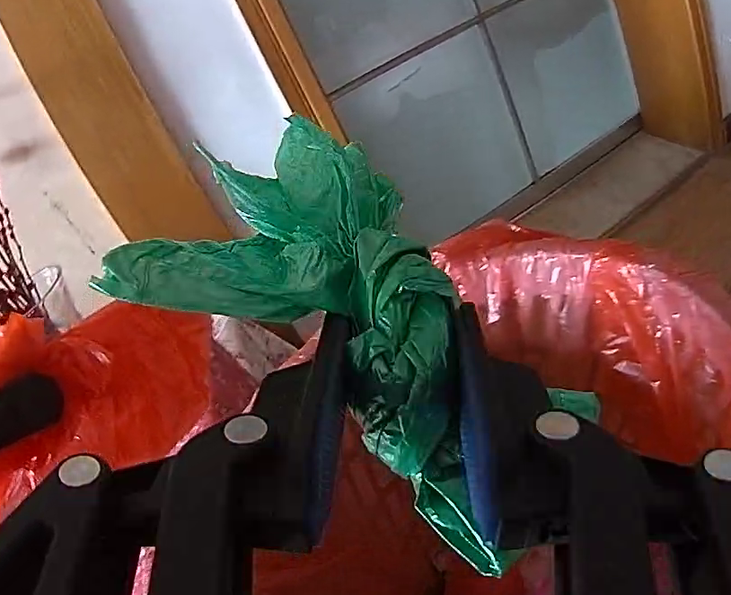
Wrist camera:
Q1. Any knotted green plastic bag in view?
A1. Yep.

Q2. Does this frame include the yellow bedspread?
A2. Nope.

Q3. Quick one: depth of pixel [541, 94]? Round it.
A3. Around 137 centimetres.

